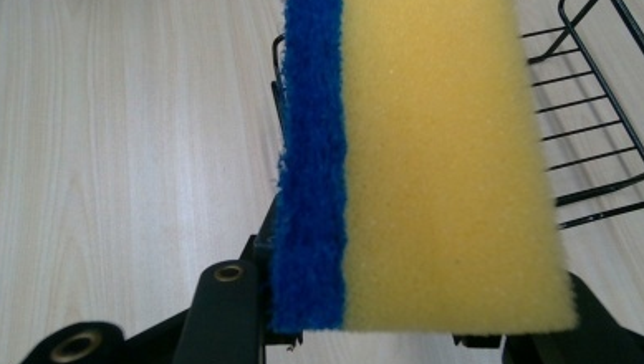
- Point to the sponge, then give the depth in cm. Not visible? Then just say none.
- (x=421, y=154), 6.2cm
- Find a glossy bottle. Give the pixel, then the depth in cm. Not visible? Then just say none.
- none
